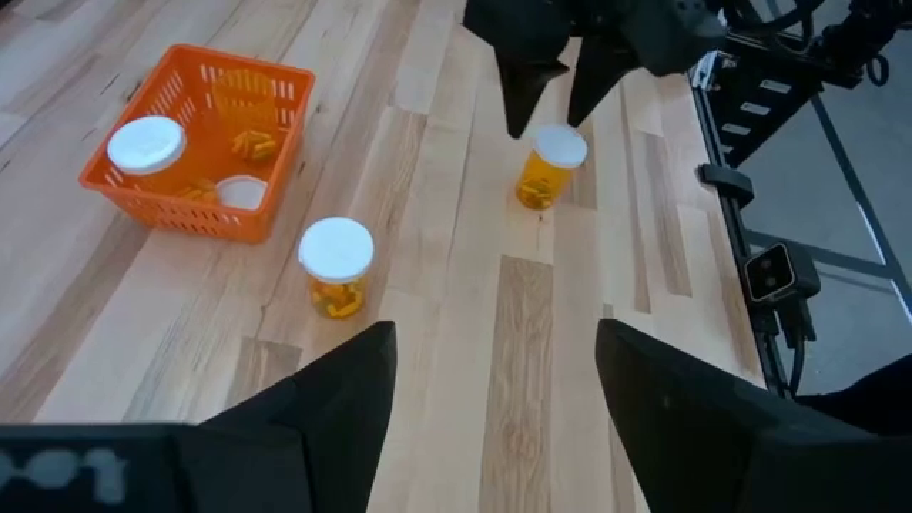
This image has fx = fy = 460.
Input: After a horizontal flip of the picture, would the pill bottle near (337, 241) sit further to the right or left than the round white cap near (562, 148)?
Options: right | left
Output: right
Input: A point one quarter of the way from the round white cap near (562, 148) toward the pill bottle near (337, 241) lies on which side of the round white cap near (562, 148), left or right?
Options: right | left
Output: left
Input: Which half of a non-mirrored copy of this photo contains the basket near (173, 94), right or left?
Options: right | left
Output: left
